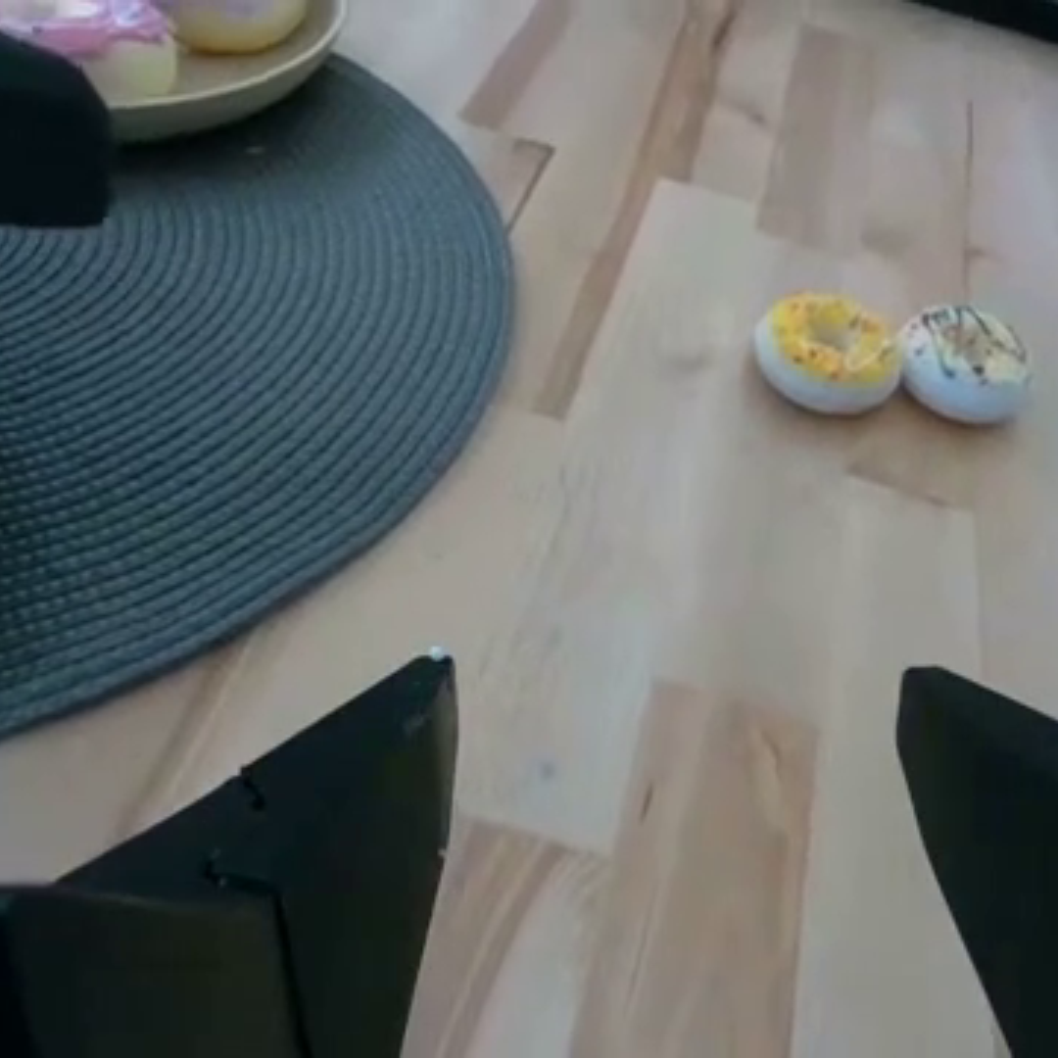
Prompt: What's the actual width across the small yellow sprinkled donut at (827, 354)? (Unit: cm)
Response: around 4.7 centimetres

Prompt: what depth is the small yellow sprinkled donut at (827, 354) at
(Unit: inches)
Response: around 11.9 inches

